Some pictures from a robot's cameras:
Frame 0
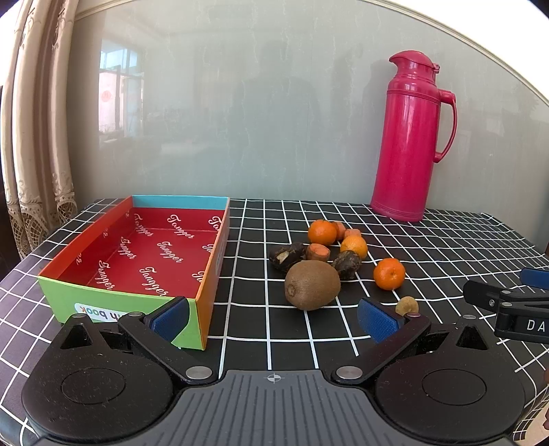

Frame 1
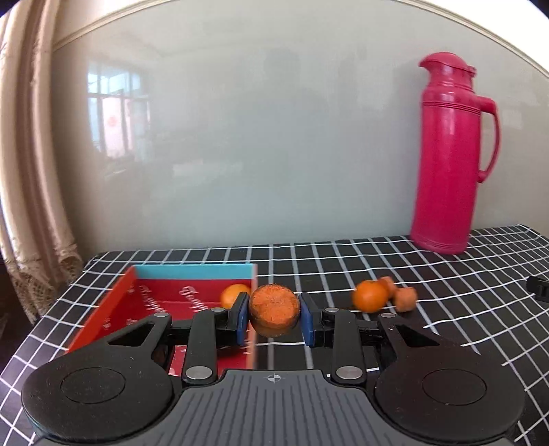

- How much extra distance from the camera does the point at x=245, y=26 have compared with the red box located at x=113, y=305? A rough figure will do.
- The depth gap between the red box located at x=113, y=305 and the farther point at x=245, y=26 is 12 centimeters.
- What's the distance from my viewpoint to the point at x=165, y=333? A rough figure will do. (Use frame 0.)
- Seen from the camera, the point at x=165, y=333 lies at a depth of 10 centimeters.
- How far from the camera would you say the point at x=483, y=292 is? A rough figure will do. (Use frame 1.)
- The range from the camera to the point at x=483, y=292 is 30 centimeters.
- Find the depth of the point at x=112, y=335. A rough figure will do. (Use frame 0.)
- The point at x=112, y=335 appears at a camera distance of 8 centimeters.
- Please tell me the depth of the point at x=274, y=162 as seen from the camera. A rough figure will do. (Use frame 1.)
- The distance from the camera to the point at x=274, y=162 is 47 centimeters.
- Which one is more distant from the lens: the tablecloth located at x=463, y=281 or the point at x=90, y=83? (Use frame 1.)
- Of the tablecloth located at x=463, y=281 and the point at x=90, y=83, the more remote from the camera is the point at x=90, y=83.
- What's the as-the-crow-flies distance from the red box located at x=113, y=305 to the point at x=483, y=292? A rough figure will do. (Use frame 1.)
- The direct distance between the red box located at x=113, y=305 and the point at x=483, y=292 works out to 52 centimeters.
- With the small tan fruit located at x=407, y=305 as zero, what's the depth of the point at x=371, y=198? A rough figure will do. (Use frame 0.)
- Relative to the camera, the point at x=371, y=198 is deeper than the small tan fruit located at x=407, y=305 by 39 centimeters.
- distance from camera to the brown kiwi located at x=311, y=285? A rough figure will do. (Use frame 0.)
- Along the camera's viewing axis, the brown kiwi located at x=311, y=285 is 24 centimeters out.
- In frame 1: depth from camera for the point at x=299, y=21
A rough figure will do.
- The point at x=299, y=21 lies at roughly 36 centimeters from the camera.
